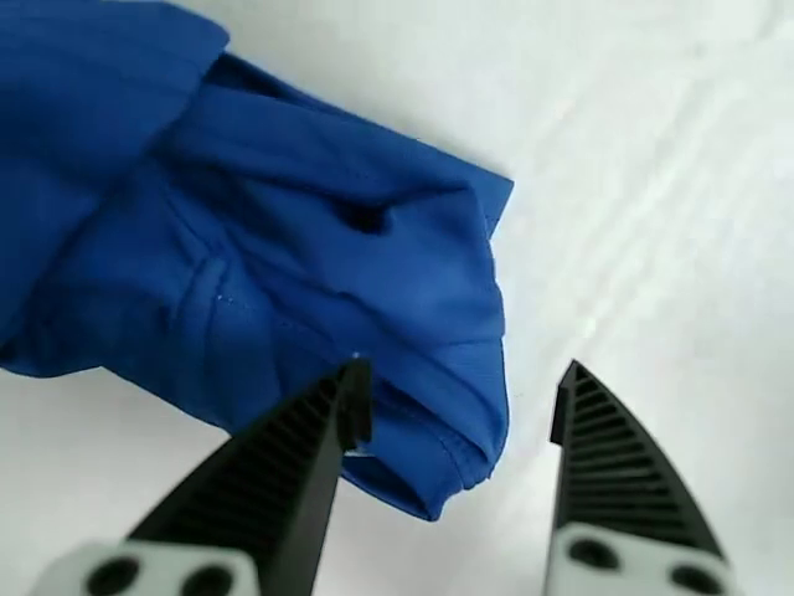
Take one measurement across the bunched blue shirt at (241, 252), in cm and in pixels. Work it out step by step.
True span ≈ 10.0 cm
Endpoints: (185, 411), (299, 91)
Span in the image = sqrt((299 - 185)^2 + (411 - 91)^2) = 340 px
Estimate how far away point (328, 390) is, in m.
0.121
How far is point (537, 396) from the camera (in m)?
0.185
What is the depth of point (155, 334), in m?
0.152
